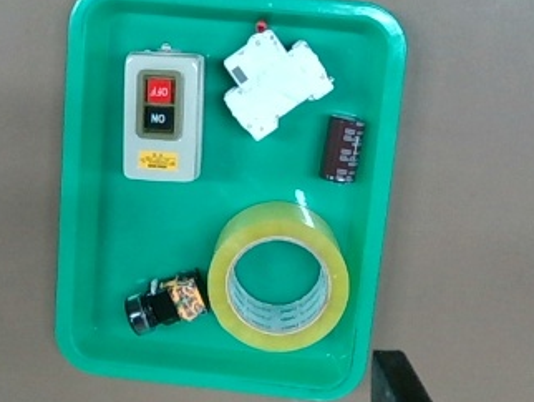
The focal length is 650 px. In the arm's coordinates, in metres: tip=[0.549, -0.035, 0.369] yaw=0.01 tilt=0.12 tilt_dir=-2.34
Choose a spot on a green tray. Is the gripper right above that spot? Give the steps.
Green tray: pixel (126, 231)
Going straight down, the gripper lands at: (249, 126)
Error right in the picture ≈ -0.108 m
Error up in the picture ≈ -0.097 m
Picture right, in the arm's axes = (cos(yaw), sin(yaw)) = (cos(0.01), sin(0.01)) = (1.000, 0.010)
Picture up, in the arm's axes = (-sin(yaw), cos(yaw)) = (-0.010, 1.000)
Move = error right × picture right + error up × picture up = -0.108 × (1.000, 0.010) + (-0.097) × (-0.010, 1.000) = (-0.107, -0.098) m
Target = tip + move = (0.549, -0.035) + (-0.107, -0.098) = (0.442, -0.133) m
Distance to move = √((-0.107)² + (-0.098)²) = 0.145 m
Lined up (within 0.02 m)? 0.145 ≥ 0.02, so no
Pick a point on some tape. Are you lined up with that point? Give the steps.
Tape: pixel (271, 326)
Going straight down, the gripper lands at: (249, 126)
Error right in the picture ≈ 0.015 m
Error up in the picture ≈ -0.161 m
Picture right, in the arm's axes = (cos(yaw), sin(yaw)) = (cos(0.01), sin(0.01)) = (1.000, 0.010)
Picture up, in the arm's axes = (-sin(yaw), cos(yaw)) = (-0.010, 1.000)
Move = error right × picture right + error up × picture up = 0.015 × (1.000, 0.010) + (-0.161) × (-0.010, 1.000) = (0.017, -0.161) m
Target = tip + move = (0.549, -0.035) + (0.017, -0.161) = (0.566, -0.196) m
Distance to move = √(0.017² + (-0.161)²) = 0.162 m
Lined up (within 0.02 m)? 0.162 ≥ 0.02, so no
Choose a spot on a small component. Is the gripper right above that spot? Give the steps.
Small component: pixel (178, 298)
Going straight down, the gripper lands at: (249, 126)
Error right in the picture ≈ -0.060 m
Error up in the picture ≈ -0.143 m
Picture right, in the arm's axes = (cos(yaw), sin(yaw)) = (cos(0.01), sin(0.01)) = (1.000, 0.010)
Picture up, in the arm's axes = (-sin(yaw), cos(yaw)) = (-0.010, 1.000)
Move = error right × picture right + error up × picture up = -0.060 × (1.000, 0.010) + (-0.143) × (-0.010, 1.000) = (-0.059, -0.144) m
Target = tip + move = (0.549, -0.035) + (-0.059, -0.144) = (0.490, -0.179) m
Distance to move = √((-0.059)² + (-0.144)²) = 0.156 m
Lined up (within 0.02 m)? 0.156 ≥ 0.02, so no
